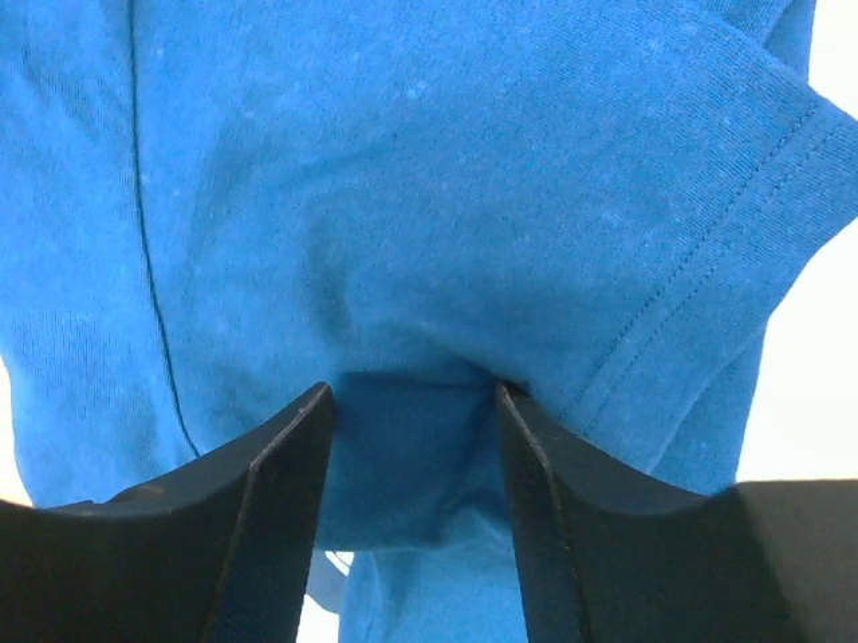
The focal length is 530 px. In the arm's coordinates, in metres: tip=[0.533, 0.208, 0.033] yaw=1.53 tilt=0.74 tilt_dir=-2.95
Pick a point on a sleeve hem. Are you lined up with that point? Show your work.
Sleeve hem: pixel (697, 253)
Going straight down, the gripper lands at: (411, 393)
Gap right in the picture ≈ 0.071 m
Gap up in the picture ≈ 0.039 m
Picture right, in the arm's axes = (cos(yaw), sin(yaw)) = (cos(1.53), sin(1.53)) = (0.041, 0.999)
Picture up, in the arm's axes = (-sin(yaw), cos(yaw)) = (-0.999, 0.041)
Move = gap right · picture right + gap up · picture up = 0.071 · (0.041, 0.999) + 0.039 · (-0.999, 0.041) = (-0.036, 0.073) m
Target = tip + move = (0.533, 0.208) + (-0.036, 0.073) = (0.497, 0.281) m
Length of the move = √((-0.036)² + 0.073²) = 0.081 m
Lined up (within 0.02 m)? 0.081 ≥ 0.02, so no
